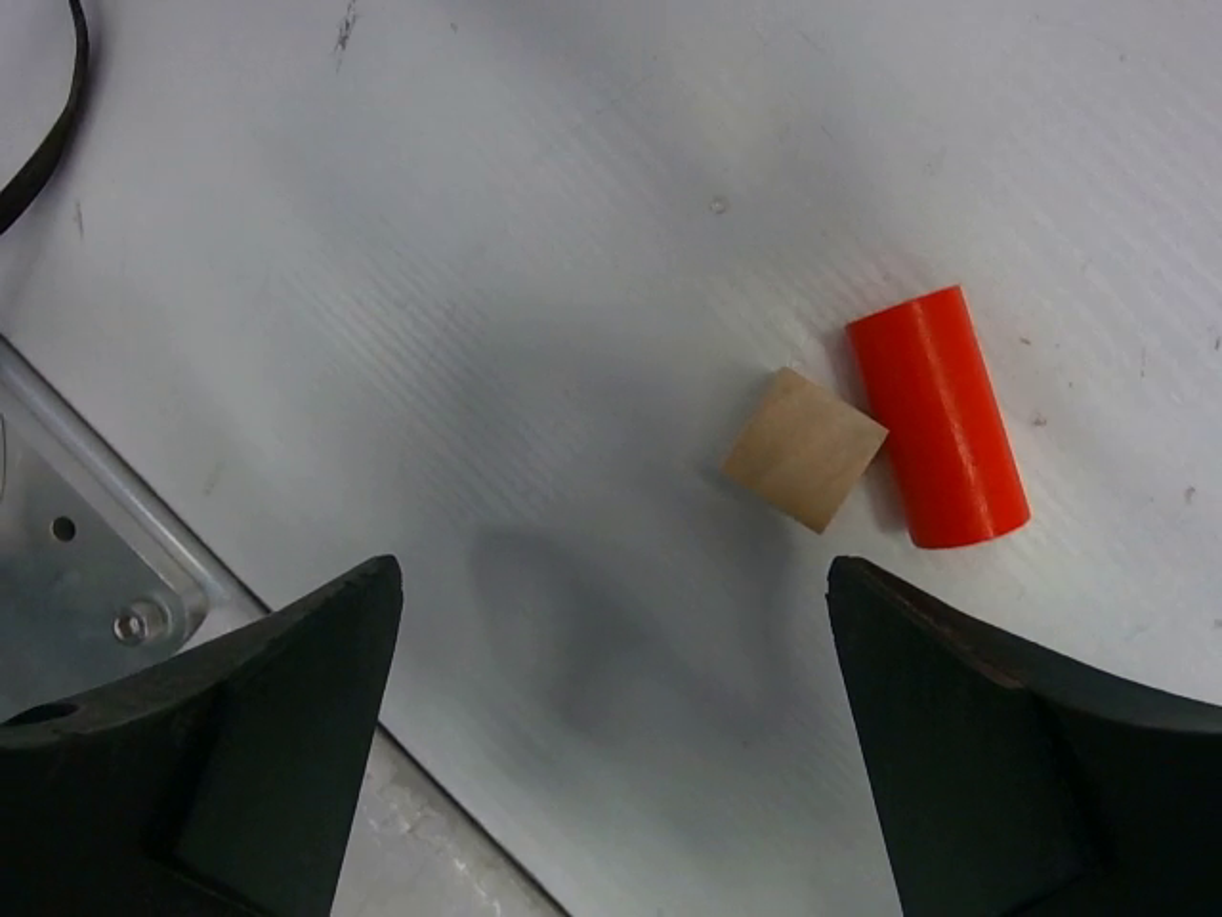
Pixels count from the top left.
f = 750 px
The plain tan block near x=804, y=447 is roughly 2.4 cm across.
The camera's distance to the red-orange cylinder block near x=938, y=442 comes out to 14.3 cm.
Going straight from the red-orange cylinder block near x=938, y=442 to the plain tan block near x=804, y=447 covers 2.5 cm.
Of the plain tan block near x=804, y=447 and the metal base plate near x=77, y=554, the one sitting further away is the metal base plate.
